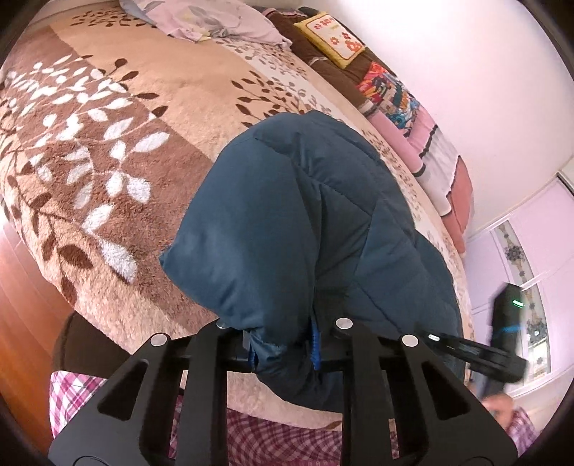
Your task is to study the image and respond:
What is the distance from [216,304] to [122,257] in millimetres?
97

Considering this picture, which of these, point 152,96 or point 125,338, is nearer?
point 125,338

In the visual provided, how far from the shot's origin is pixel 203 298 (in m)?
0.080

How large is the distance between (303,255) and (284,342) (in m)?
0.037

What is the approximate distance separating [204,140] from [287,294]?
0.191 m

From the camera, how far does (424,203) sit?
2.715 feet

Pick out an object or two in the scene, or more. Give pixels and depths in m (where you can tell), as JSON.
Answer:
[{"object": "dark blue padded jacket", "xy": [305, 229]}, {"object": "leaf-patterned bed", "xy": [107, 143], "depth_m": 0.137}]

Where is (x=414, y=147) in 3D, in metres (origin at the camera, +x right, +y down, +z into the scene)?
(0.724, -0.455, 0.997)

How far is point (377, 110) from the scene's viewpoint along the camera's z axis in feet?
2.773

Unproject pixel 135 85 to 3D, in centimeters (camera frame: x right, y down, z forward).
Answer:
(-17.7, -17.2, 17.3)

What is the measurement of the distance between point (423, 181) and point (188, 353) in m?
1.225

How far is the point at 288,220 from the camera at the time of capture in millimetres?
93

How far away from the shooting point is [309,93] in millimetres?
512

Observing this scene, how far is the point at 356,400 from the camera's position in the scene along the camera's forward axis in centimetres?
4.2

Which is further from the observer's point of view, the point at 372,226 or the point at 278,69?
the point at 278,69

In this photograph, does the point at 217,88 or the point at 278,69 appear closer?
the point at 217,88

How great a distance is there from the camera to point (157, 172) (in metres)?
0.161

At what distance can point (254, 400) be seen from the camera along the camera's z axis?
0.137 metres
